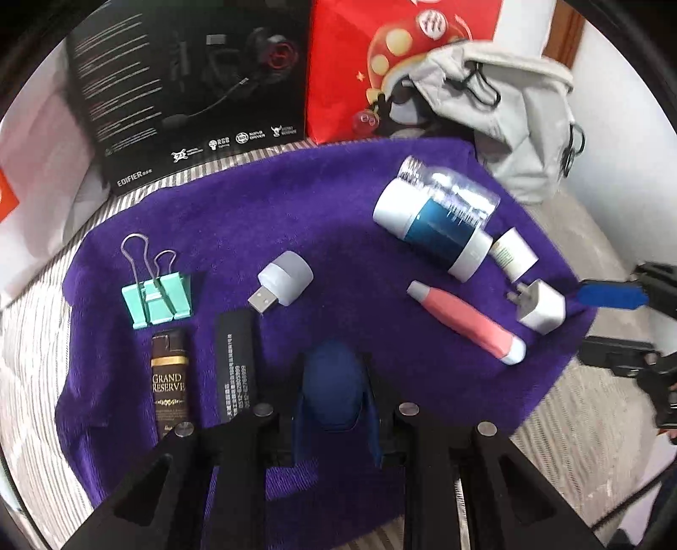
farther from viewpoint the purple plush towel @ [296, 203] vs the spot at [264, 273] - The purple plush towel @ [296, 203]
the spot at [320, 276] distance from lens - 15.5 cm
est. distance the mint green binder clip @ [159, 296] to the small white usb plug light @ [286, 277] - 7.4 cm
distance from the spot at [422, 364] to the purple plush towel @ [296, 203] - 13.7 cm
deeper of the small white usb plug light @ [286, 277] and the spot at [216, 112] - The spot at [216, 112]
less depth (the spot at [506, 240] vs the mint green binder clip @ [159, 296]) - The mint green binder clip @ [159, 296]
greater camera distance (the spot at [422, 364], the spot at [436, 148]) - The spot at [436, 148]
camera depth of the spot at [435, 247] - 14.9 cm
